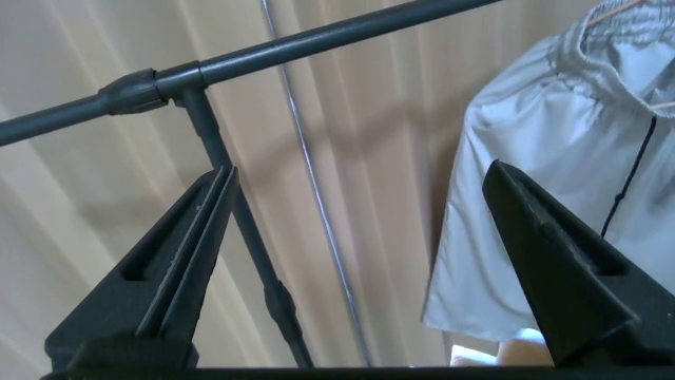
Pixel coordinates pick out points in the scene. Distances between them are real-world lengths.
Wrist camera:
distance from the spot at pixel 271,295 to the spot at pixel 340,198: 30.6 centimeters
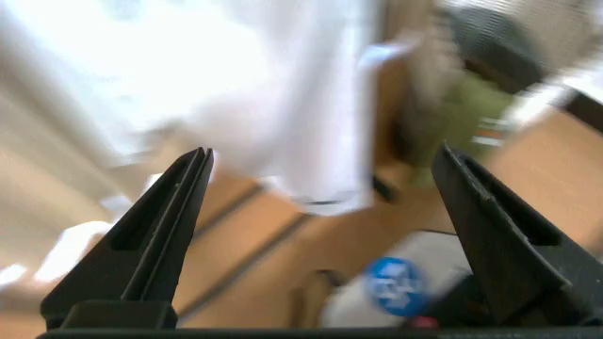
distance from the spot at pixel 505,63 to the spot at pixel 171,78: 102.2 centimeters
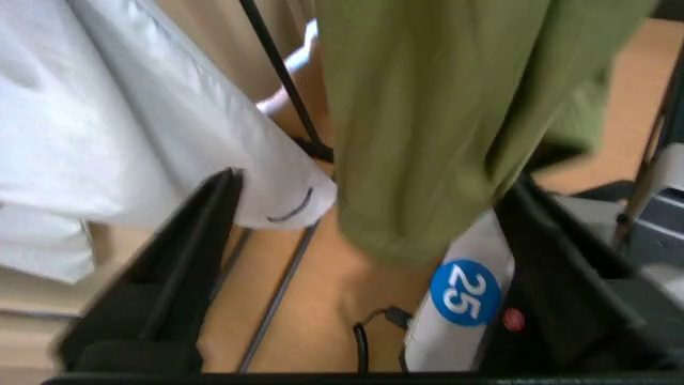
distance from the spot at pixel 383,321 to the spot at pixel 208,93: 65.3 centimeters
